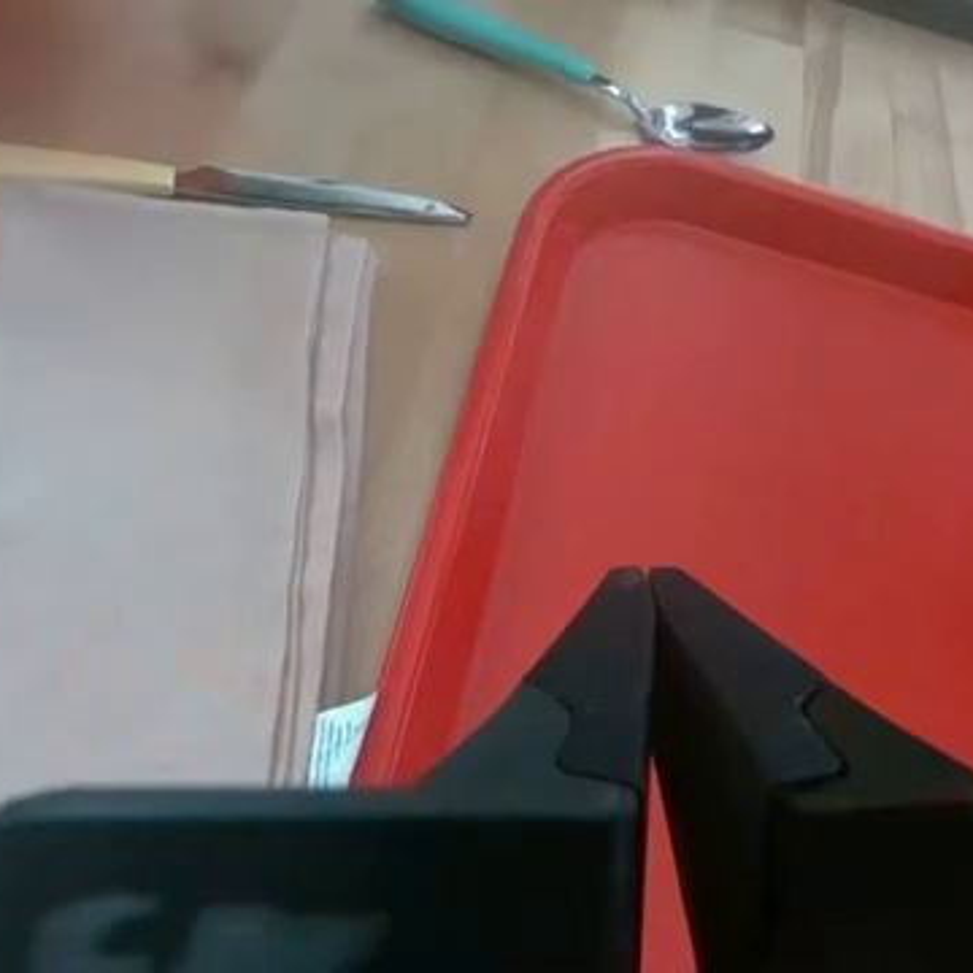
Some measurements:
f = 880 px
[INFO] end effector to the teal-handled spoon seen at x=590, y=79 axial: 33.7 cm
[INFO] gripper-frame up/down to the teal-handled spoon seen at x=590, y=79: up by 8.7 cm
